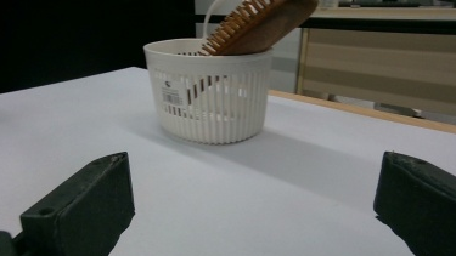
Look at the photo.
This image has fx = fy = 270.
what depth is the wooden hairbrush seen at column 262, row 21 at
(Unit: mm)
It's about 225 millimeters away.
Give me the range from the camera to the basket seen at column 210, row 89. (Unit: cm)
Looks like 27.4 centimeters.
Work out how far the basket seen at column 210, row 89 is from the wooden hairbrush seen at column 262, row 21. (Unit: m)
I get 0.083 meters.
